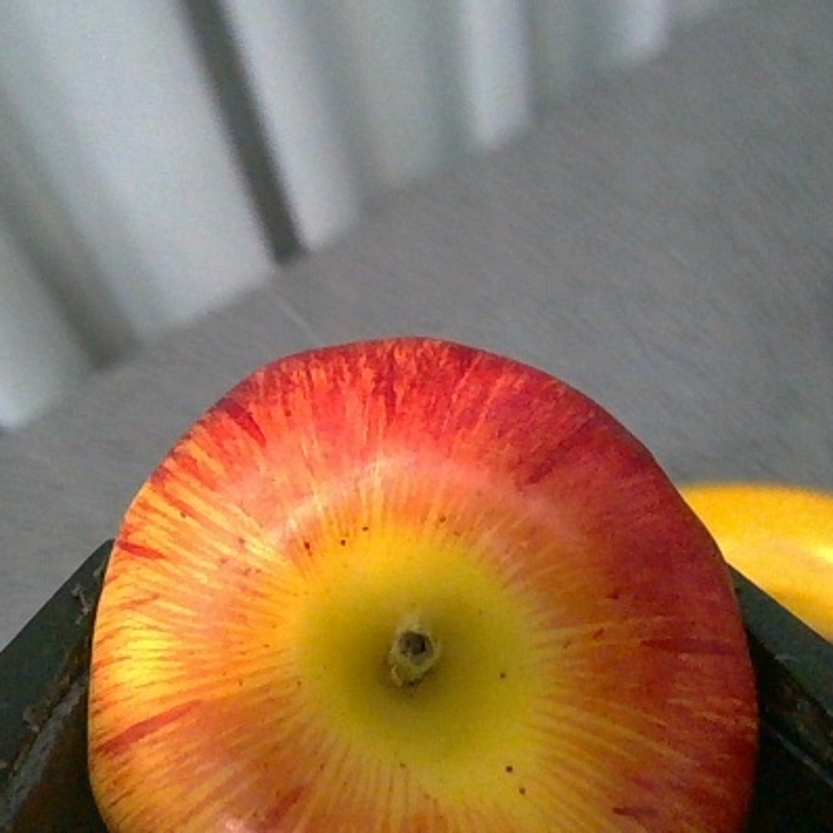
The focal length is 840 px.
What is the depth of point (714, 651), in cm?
6.9
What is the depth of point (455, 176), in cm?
42.2
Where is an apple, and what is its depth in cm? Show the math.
Position in the image: (419, 620)
Edges: (99, 601), (735, 601)
Span in pixels = 735 - 99 = 636 px
Actual span ≈ 5.6 cm
Distance from the camera = focal length * actual span / span in pixels = 840 * 5.6 / 636 = 7.4 cm
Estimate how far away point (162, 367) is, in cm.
37.7
